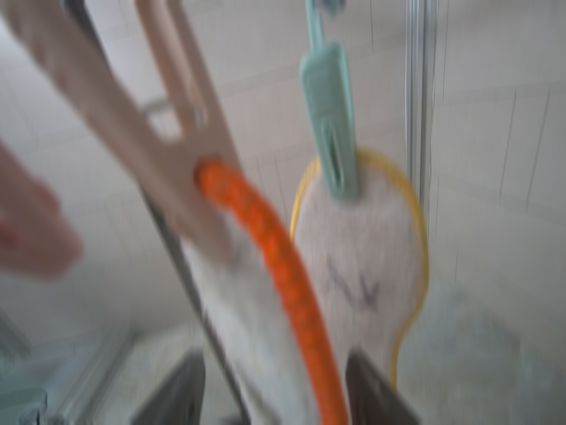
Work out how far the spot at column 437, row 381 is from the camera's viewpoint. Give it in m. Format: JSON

{"answer_m": 0.342}

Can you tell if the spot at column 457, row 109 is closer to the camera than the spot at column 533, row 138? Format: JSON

{"answer": false}

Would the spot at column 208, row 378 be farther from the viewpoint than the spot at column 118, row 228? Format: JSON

{"answer": false}

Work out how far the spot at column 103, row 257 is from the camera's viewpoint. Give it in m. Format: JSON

{"answer_m": 0.540}

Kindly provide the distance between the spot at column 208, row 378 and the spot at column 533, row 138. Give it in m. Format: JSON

{"answer_m": 0.587}

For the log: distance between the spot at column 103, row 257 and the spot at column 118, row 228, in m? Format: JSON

{"answer_m": 0.085}

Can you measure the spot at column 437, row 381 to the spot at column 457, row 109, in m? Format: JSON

{"answer_m": 0.390}

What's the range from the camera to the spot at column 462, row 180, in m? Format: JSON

{"answer_m": 0.419}

